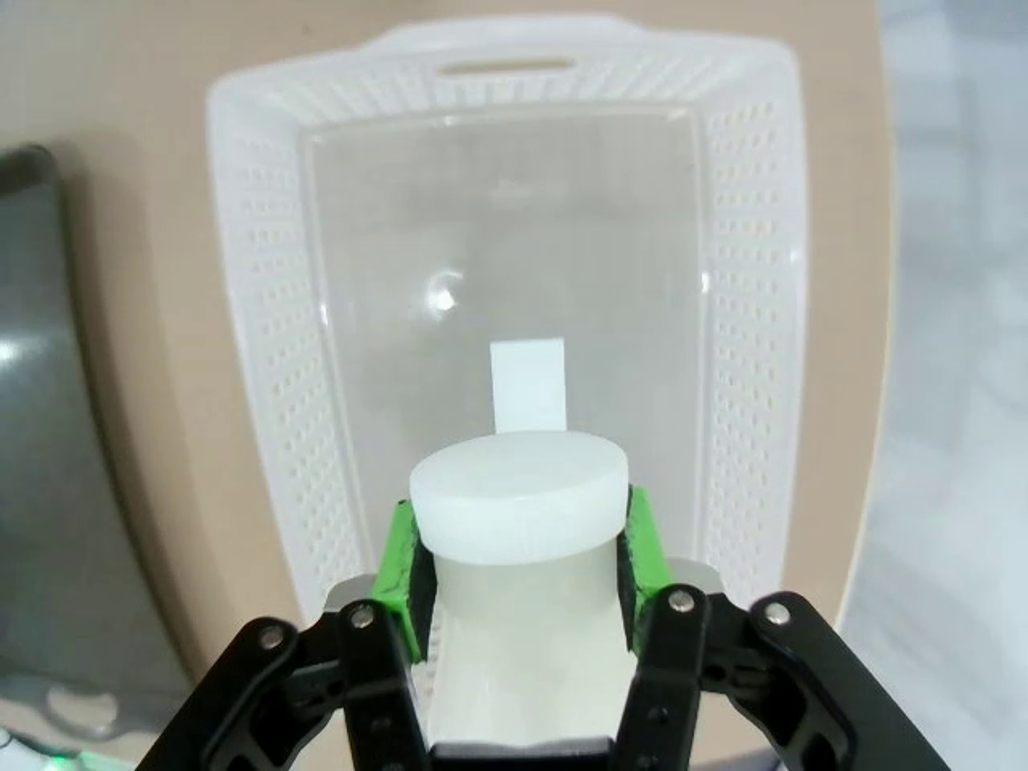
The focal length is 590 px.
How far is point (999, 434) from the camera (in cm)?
76.6
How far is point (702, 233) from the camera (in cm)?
26.8
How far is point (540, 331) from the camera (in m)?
0.28
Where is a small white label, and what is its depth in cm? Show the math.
Location: (526, 386)
Endpoints: (492, 387), (564, 383)
Size in pixels = sqrt((564 - 492)**2 + (387 - 383)**2) = 72 px
Actual size ~ 3.5 cm
Distance from the camera = focal length * actual size / size in pixels = 590 * 3.5 / 72 = 28.7 cm
